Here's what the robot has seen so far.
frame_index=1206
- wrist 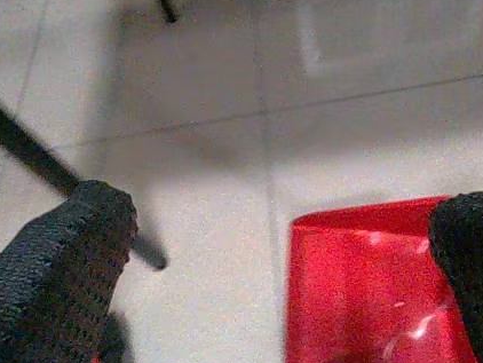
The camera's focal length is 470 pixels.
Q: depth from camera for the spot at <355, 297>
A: About 0.711 meters.
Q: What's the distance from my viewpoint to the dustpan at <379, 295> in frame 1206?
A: About 0.704 meters from the camera.
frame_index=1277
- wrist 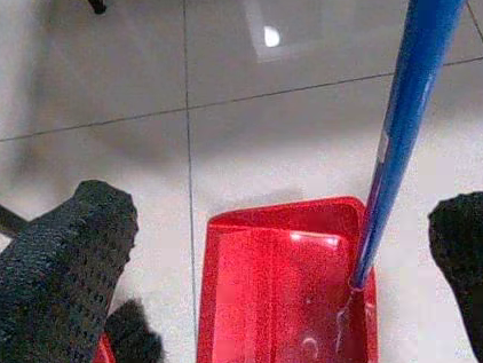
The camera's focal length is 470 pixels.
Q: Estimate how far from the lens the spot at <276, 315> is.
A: Approximately 0.697 meters.
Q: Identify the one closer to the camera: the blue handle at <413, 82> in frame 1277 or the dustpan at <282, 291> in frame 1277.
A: The blue handle is the nearer one.
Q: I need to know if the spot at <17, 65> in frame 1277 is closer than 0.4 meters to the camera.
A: No
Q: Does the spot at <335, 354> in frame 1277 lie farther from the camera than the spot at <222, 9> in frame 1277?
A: No
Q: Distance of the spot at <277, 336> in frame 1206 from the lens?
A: I'd say 0.709 meters.
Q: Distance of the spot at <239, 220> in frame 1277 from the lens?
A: Its depth is about 0.749 meters.
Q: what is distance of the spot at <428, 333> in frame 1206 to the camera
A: I'd say 0.663 meters.
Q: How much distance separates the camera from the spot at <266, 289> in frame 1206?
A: 0.744 meters.
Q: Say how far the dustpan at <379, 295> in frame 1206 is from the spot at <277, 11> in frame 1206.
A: Approximately 0.624 meters.
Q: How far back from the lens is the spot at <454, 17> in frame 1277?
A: 0.115 meters, roughly.
